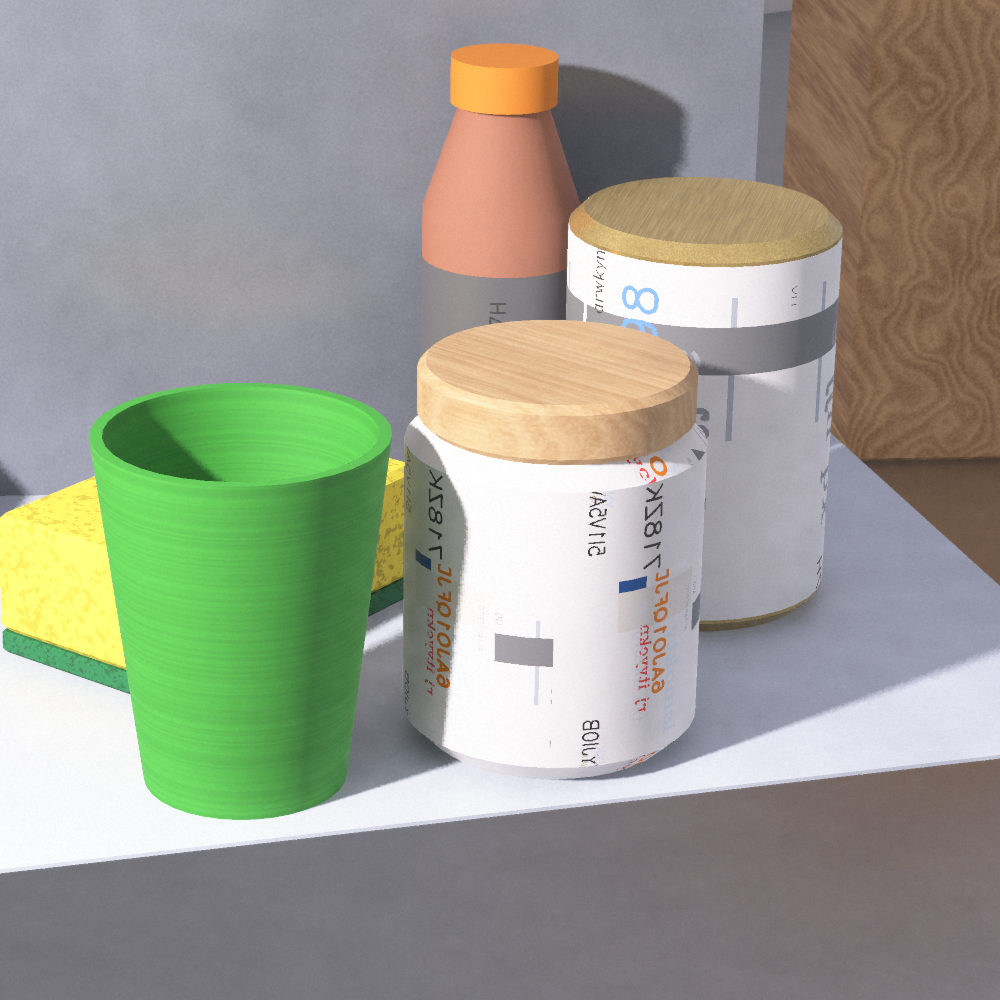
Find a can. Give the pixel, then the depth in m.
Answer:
(749, 352), 0.811 m

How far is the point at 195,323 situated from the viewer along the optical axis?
91.4 cm

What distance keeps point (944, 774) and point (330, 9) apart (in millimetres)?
1781

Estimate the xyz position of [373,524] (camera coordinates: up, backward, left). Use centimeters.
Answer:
(-0.6, -72.2, 3.0)

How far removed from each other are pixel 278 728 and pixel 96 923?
163.1 cm

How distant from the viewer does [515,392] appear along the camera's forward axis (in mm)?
729

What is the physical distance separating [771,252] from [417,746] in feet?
0.522

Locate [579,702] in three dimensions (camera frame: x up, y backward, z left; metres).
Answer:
(-0.049, -0.744, -0.019)

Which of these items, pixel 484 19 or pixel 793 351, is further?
pixel 484 19

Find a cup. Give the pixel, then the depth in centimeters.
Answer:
(242, 586), 70.4 centimeters

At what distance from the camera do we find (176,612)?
0.711m

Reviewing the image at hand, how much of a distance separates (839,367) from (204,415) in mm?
2567

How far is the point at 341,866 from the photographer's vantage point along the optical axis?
2.405 metres

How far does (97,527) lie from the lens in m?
0.802

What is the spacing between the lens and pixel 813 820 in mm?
2492

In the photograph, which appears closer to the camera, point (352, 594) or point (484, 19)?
point (352, 594)

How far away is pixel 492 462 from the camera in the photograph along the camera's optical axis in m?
0.730

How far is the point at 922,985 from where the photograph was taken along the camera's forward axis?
2.251 m
